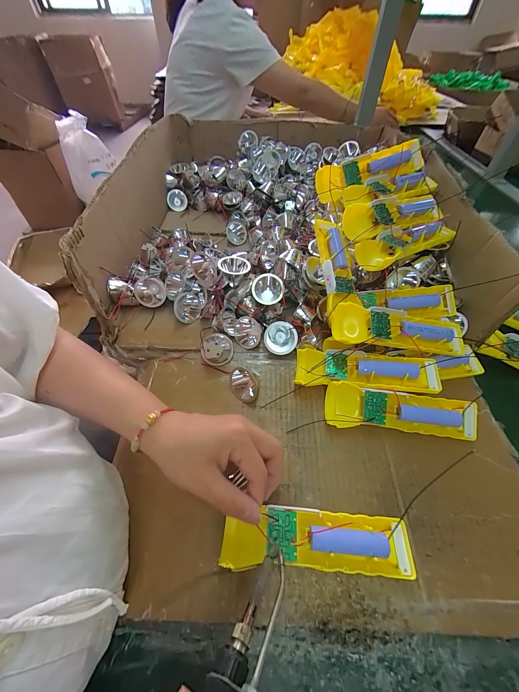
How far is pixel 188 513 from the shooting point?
0.26 m

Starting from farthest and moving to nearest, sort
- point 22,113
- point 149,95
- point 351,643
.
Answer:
point 149,95 > point 22,113 > point 351,643

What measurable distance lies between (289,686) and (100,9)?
2080mm

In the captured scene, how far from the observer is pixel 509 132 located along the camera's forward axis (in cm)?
61.5

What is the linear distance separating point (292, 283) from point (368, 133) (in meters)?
0.41

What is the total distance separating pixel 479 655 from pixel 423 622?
0.134 ft

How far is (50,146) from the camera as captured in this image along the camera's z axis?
995 millimetres

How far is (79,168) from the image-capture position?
1.10m

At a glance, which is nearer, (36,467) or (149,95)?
(36,467)

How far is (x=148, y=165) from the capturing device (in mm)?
460

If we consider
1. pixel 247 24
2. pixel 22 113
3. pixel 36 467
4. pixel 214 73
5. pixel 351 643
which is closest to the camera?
pixel 36 467

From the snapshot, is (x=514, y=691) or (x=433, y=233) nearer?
(x=514, y=691)

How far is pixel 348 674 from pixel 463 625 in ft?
0.31

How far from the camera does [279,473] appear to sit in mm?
240

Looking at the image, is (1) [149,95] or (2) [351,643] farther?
(1) [149,95]

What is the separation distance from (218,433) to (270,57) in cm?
82.3

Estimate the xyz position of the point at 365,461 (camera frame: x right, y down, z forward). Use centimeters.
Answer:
(11.4, 12.3, 28.0)

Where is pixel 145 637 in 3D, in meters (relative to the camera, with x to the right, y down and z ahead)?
(-0.091, 0.233, 0.210)

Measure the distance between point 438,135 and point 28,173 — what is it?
1.53 m

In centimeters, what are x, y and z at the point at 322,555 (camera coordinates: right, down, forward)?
(5.3, 17.5, 21.9)

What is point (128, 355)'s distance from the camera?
0.36 meters

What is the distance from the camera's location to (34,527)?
0.16 meters

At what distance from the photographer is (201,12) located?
0.56 m
